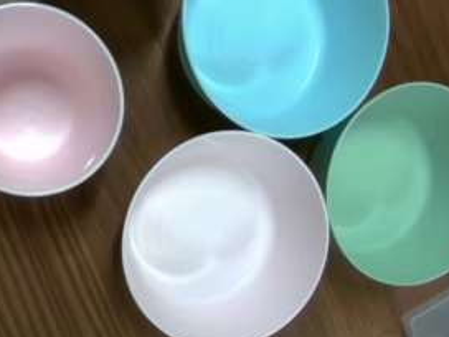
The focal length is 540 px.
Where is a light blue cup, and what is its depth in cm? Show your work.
Pixel: (286, 14)
Edge pixels: (182, 29), (388, 29)
Apparent size = 388 - 182 = 206 px
True size ≈ 11.4 cm
Distance = focal length · true size / apparent size = 540 · 11.4 / 206 = 29.9 cm
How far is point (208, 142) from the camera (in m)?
0.284
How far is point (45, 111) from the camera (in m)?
0.298
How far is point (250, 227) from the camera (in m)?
0.334
